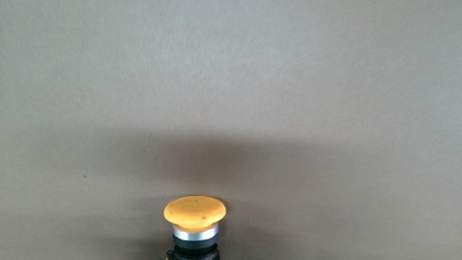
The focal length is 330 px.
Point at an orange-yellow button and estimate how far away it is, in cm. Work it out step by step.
Location: (194, 213)
Opposite edges: (163, 213), (225, 213)
Span in pixels = 225 − 163 = 62 px
True span ≈ 3.8 cm
Depth = focal length × true span / span in pixels = 330 × 3.8 / 62 = 20.2 cm
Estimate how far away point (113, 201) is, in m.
0.223
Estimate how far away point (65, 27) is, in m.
0.200
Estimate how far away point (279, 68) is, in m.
0.212
